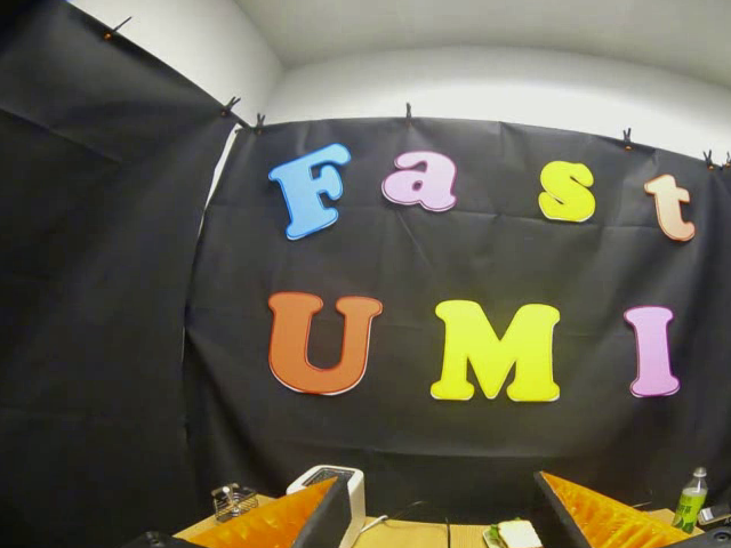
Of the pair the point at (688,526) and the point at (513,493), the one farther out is the point at (513,493).
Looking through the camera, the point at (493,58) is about 1.748 m away.
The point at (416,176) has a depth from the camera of 1.132 m.
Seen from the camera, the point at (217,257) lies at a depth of 1.130 m.
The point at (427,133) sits 1.208 m from the camera.
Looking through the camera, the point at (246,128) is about 1.340 m away.
